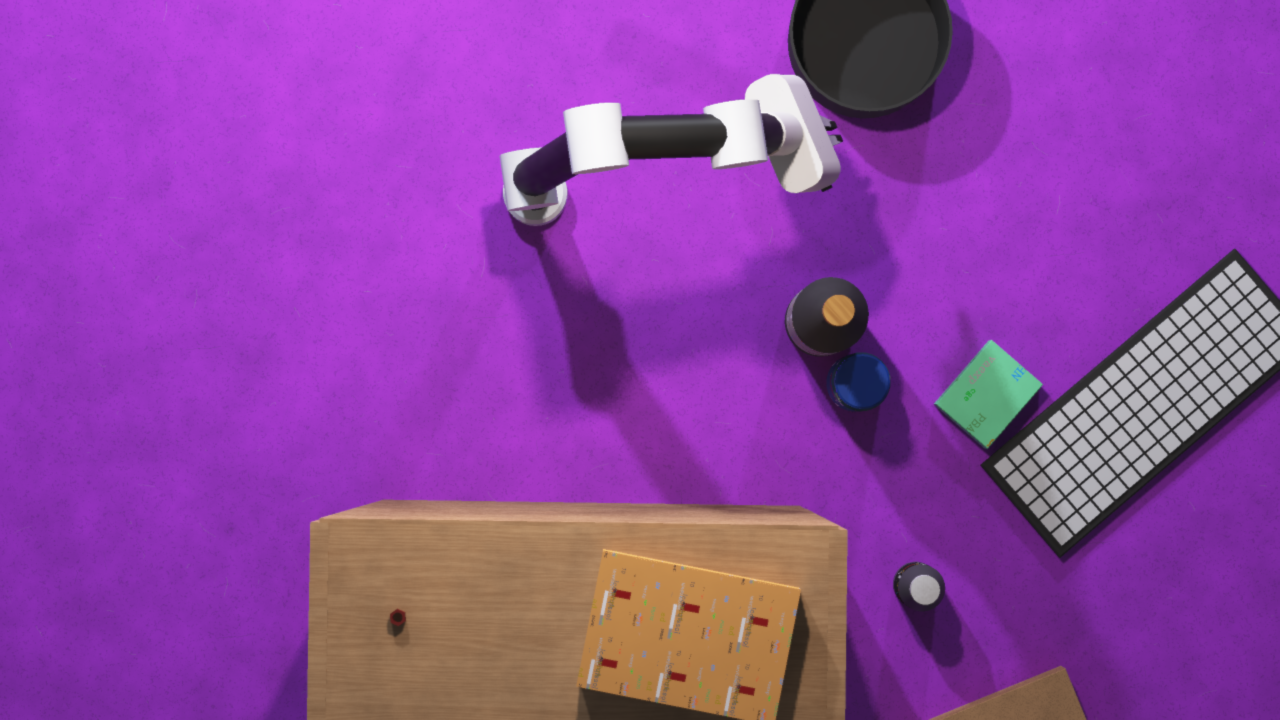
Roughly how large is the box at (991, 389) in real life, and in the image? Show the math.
Physical size ≈ 9.2 cm
Endpoints: (960, 426), (1016, 361)
Size in pixels = √((1016 - 960)² + (426 - 361)²) = 86 px
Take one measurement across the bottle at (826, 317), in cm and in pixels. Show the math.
Physical size ≈ 7.3 cm
Endpoints: (810, 284), (842, 349)
Size in pixels = √((842 - 810)² + (349 - 284)²) = 72 px
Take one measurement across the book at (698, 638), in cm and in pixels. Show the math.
Physical size ≈ 17.1 cm
Endpoints: (590, 617), (787, 656)
Size in pixels = √((787 - 590)² + (656 - 617)²) = 201 px
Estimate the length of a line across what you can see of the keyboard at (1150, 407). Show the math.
Physical size ≈ 13.0 cm
Endpoints: (1107, 356), (1186, 449)
Size in pixels = √((1186 - 1107)² + (449 - 356)²) = 122 px
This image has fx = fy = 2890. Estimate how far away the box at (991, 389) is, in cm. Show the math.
Depth = focal length × physical size / size in pixels = 2890 × 9.2 / 86 = 309.2 cm
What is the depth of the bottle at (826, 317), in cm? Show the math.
Depth = focal length × physical size / size in pixels = 2890 × 7.3 / 72 = 293.0 cm
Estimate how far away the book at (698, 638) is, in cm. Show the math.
Depth = focal length × physical size / size in pixels = 2890 × 17.1 / 201 = 245.9 cm
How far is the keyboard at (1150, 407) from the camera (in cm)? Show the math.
Depth = focal length × physical size / size in pixels = 2890 × 13.0 / 122 = 308.0 cm
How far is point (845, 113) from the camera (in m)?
3.081
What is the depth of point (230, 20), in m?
3.110
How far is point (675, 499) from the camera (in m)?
3.099
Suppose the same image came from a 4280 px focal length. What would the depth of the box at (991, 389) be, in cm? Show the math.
Depth = focal length × physical size / size in pixels = 4280 × 9.2 / 86 = 457.9 cm
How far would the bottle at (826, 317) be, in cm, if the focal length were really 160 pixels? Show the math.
Depth = focal length × physical size / size in pixels = 160 × 7.3 / 72 = 16.2 cm
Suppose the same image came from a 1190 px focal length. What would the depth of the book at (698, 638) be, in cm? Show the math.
Depth = focal length × physical size / size in pixels = 1190 × 17.1 / 201 = 101.2 cm
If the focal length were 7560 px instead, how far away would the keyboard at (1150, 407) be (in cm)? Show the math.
Depth = focal length × physical size / size in pixels = 7560 × 13.0 / 122 = 805.6 cm
